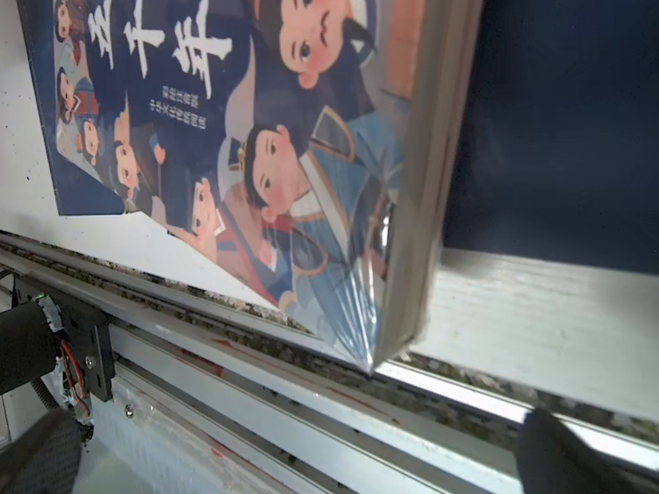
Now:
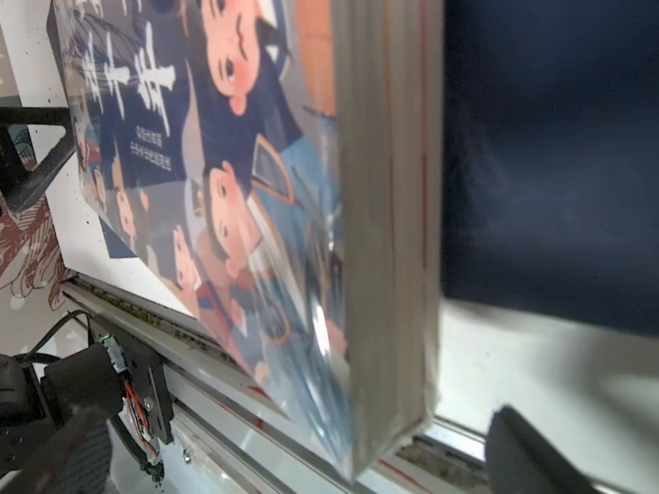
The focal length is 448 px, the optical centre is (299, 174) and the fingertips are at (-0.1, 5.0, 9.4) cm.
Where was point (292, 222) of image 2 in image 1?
[349, 176]
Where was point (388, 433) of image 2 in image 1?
[397, 340]
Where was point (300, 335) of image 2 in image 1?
[339, 265]
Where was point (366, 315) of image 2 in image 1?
[403, 247]
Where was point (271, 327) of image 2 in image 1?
[306, 261]
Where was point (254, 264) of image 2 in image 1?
[296, 210]
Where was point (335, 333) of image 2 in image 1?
[376, 260]
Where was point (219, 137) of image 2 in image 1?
[276, 105]
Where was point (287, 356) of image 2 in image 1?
[320, 283]
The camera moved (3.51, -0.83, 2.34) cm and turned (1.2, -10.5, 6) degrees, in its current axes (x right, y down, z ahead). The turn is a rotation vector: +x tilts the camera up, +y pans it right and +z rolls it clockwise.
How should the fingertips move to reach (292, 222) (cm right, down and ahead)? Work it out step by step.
Match in image 1: (349, 176)
Lens distortion: small
With the camera's turn undone = (349, 176) rotated by (-1.2, 10.5, -6) degrees = (435, 176)
Disparity in x = 435 - 292 = 143 px
Pixels from centre = 435 - 299 = 136 px
Depth = (focal length * move right - pixels from centre * move ahead) / disparity = (448 * 3.51 - 136 * 2.34) / 143 = (1572.48 - 318.24) / 143 = 1254.24 / 143 = 8.8 cm
Right of the camera = (x - centre x) * depth / focal length = (292 - 299) * 8.8 / 448 = -0.1 cm
Down from the camera = (y - centre y) * depth / focal length = (222 - 174) * 8.8 / 448 = 0.9 cm
From the fingertips = (right, down, depth) - fingertips = (-0.1, 0.9, 8.8) - (-0.1, 5.0, 9.4) = (0.0, -4.1, -0.6) cm
Between the fingers? no
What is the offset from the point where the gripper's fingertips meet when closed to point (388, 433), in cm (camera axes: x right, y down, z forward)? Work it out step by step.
Match in image 1: (397, 340)
Lens distortion: small
With the camera's turn undone = (397, 340) rotated by (-1.2, 10.5, -6) degrees = (508, 345)
Disparity in x = 508 - 388 = 120 px
Pixels from centre = 508 - 299 = 209 px
Depth = (focal length * move right - pixels from centre * move ahead) / disparity = (448 * 3.51 - 209 * 2.34) / 120 = (1572.48 - 489.06) / 120 = 1083.42 / 120 = 9.0 cm
Right of the camera ≈ 1.8 cm
Down from the camera ≈ 4.9 cm
From the fingertips = (right, down, depth) - fingertips = (1.8, 4.9, 9.0) - (-0.1, 5.0, 9.4) = (1.9, -0.1, -0.4) cm
Between the fingers? yes
